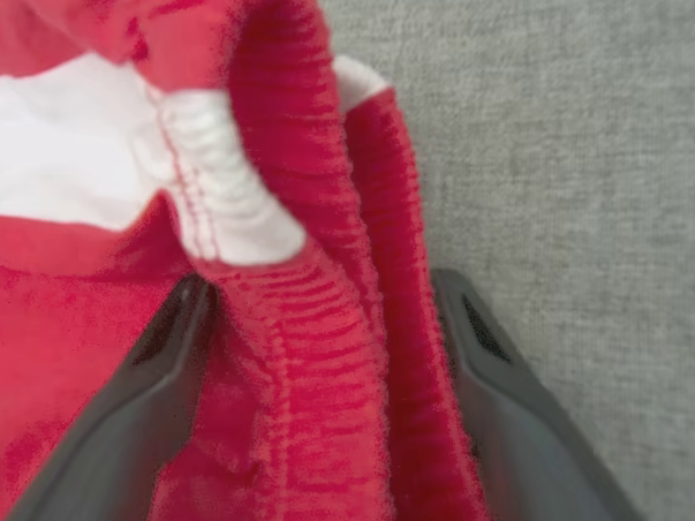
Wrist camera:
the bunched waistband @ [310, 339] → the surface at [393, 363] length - 1.4 centimeters
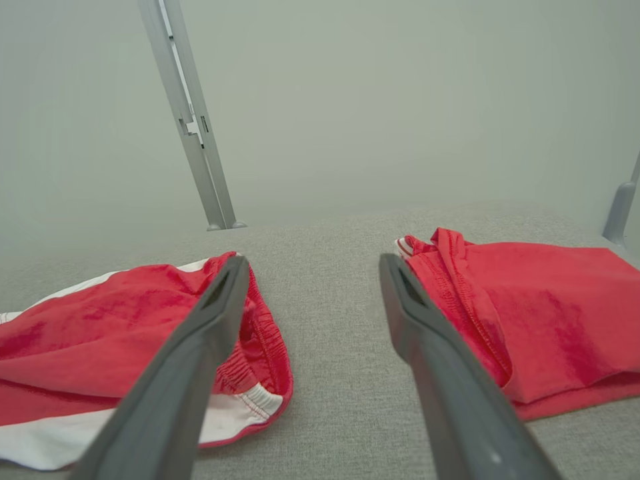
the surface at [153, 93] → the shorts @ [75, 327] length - 61.5 centimeters
